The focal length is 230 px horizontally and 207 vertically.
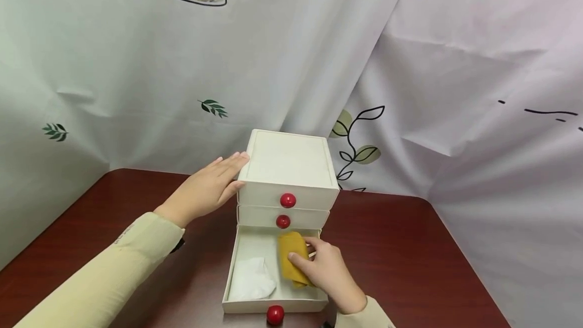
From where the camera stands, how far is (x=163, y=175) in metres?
0.684

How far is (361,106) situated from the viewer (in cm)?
58.2

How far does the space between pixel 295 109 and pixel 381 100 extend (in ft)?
0.702

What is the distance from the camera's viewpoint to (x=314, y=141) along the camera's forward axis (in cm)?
55.4

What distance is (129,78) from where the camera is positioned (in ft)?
1.549

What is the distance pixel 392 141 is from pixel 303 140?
0.262m

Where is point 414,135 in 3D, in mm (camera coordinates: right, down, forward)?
(323, -84, 583)

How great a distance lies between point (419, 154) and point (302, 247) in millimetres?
429

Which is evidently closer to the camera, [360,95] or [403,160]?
[360,95]

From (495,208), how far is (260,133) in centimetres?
58.3

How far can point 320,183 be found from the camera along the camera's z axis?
0.435 m

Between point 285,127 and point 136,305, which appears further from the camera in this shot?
point 285,127

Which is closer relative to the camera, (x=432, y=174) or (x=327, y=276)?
(x=327, y=276)

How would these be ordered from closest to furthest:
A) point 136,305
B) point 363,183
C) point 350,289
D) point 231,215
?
1. point 350,289
2. point 136,305
3. point 231,215
4. point 363,183

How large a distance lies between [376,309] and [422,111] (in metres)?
0.473

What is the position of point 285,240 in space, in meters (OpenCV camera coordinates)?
(-0.011, 0.166, 0.449)

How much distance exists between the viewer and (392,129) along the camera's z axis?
599 millimetres

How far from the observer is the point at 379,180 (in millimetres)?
723

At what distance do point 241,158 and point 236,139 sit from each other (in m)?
0.179

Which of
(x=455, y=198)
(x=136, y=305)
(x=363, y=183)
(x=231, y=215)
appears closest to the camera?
(x=136, y=305)

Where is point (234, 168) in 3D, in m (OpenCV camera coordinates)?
(-0.105, 0.009, 0.432)

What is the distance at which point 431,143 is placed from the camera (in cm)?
57.2

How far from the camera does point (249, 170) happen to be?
43.3 cm
